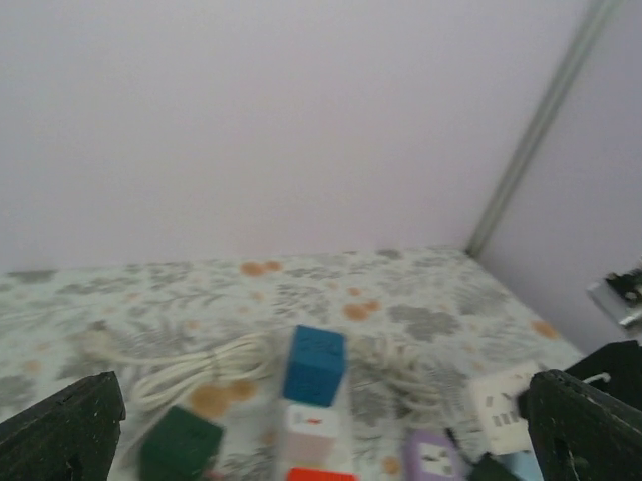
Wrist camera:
Determine how far the end effector tips are from the cube @ x=316, y=366. [millimeters] Roughly is fine.
Answer:
367 mm
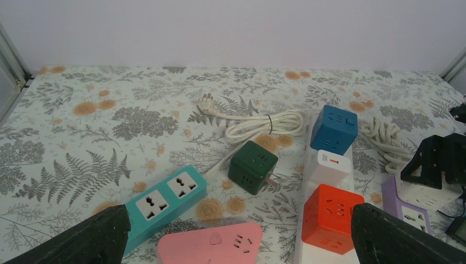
Determine how far the end effector tips are from the white power strip @ x=309, y=254. [millimeters] Roughly is fine.
Answer:
263 mm
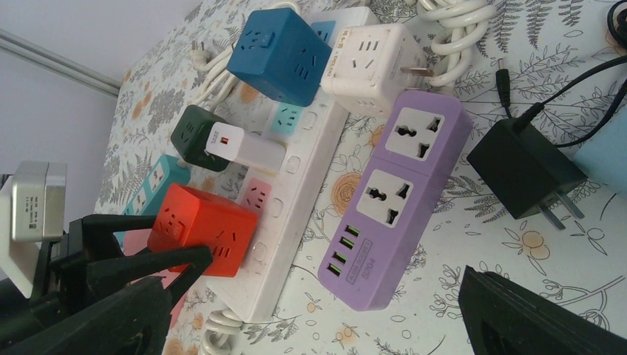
Determine how far the end effector tips are from the blue cube @ x=282, y=53. [millimeters] Roughly is fine.
Answer:
216 mm
